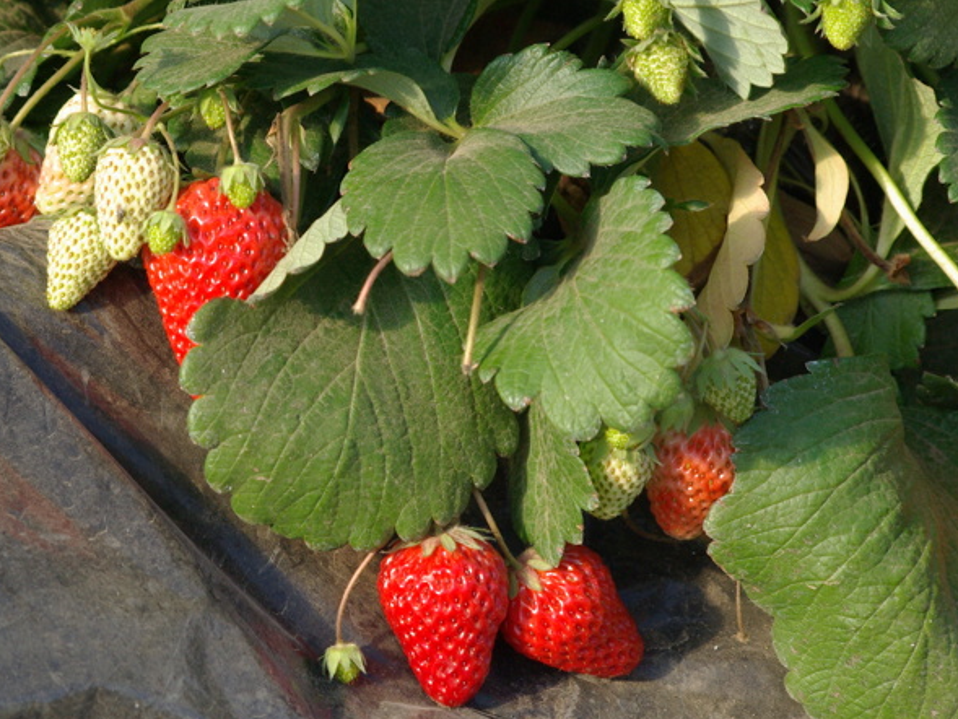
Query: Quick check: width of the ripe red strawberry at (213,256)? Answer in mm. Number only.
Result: 29
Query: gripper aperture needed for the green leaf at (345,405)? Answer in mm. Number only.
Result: 74
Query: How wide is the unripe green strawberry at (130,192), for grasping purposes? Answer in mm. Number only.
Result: 17
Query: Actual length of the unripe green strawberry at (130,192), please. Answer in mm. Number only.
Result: 26
